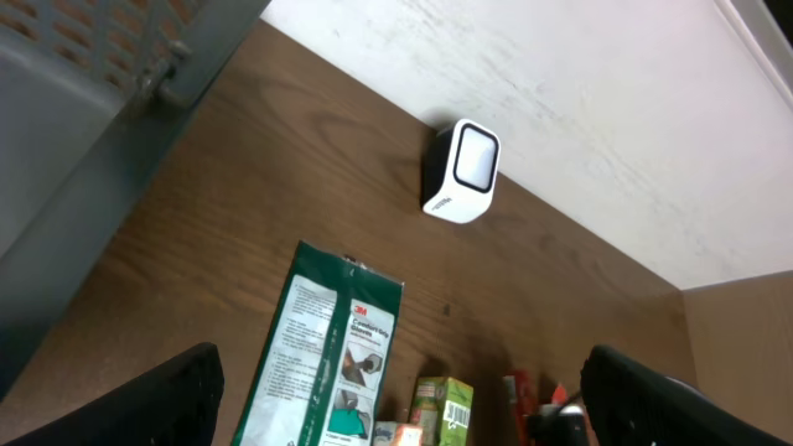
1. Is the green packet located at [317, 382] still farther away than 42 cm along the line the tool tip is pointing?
no
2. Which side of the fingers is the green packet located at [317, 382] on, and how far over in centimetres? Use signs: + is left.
+7.9
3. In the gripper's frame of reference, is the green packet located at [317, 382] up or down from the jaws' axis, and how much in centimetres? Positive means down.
+23.7
